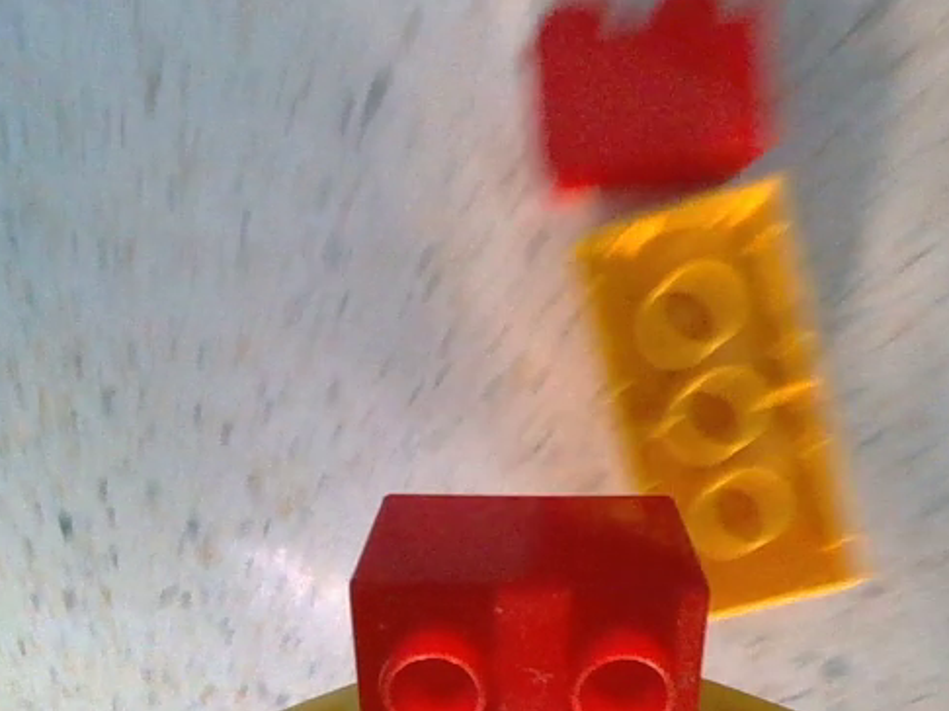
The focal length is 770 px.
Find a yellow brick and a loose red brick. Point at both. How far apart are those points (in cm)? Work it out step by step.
Yellow brick: at (725, 430), depth ≈ 12.0 cm
Loose red brick: at (651, 98), depth ≈ 10.1 cm
Offset across the image ≈ 4.6 cm
Depth offset = 12.0 - 10.1 = 1.9 cm
Total distance = √(offset across the image² + depth offset²) = √(4.6² + 1.9²) = 5.0 cm
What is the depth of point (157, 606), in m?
0.156
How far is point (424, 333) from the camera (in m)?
0.141
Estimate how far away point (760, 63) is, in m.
0.099
